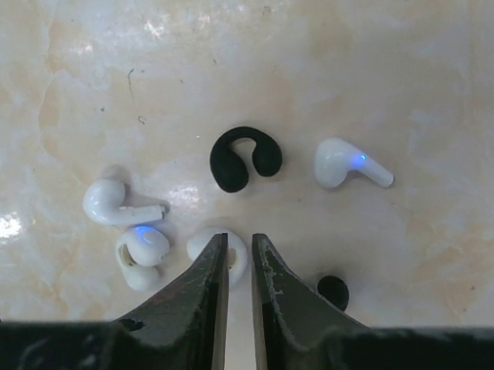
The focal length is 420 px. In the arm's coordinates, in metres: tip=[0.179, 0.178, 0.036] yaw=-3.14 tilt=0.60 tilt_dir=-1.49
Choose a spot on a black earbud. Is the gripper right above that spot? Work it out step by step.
Black earbud: pixel (229, 170)
Spot straight below the gripper: (245, 218)
Offset right in the picture ≈ -0.005 m
Offset up in the picture ≈ 0.023 m
Picture right, in the arm's axes = (cos(yaw), sin(yaw)) = (cos(-3.14), sin(-3.14)) = (-1.000, -0.002)
Picture up, in the arm's axes = (-sin(yaw), cos(yaw)) = (0.002, -1.000)
Move = offset right × picture right + offset up × picture up = -0.005 × (-1.000, -0.002) + 0.023 × (0.002, -1.000) = (0.005, -0.023) m
Goal = tip + move = (0.179, 0.178) + (0.005, -0.023) = (0.184, 0.155) m
Distance to move = √(0.005² + (-0.023)²) = 0.024 m
Lined up (within 0.02 m)? 0.024 ≥ 0.02, so no
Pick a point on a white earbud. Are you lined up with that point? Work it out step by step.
White earbud: pixel (338, 158)
Spot straight below the gripper: (245, 218)
Offset right in the picture ≈ 0.035 m
Offset up in the picture ≈ 0.029 m
Picture right, in the arm's axes = (cos(yaw), sin(yaw)) = (cos(-3.14), sin(-3.14)) = (-1.000, -0.002)
Picture up, in the arm's axes = (-sin(yaw), cos(yaw)) = (0.002, -1.000)
Move = offset right × picture right + offset up × picture up = 0.035 × (-1.000, -0.002) + 0.029 × (0.002, -1.000) = (-0.035, -0.029) m
Goal = tip + move = (0.179, 0.178) + (-0.035, -0.029) = (0.144, 0.149) m
Distance to move = √((-0.035)² + (-0.029)²) = 0.045 m
Lined up (within 0.02 m)? 0.045 ≥ 0.02, so no
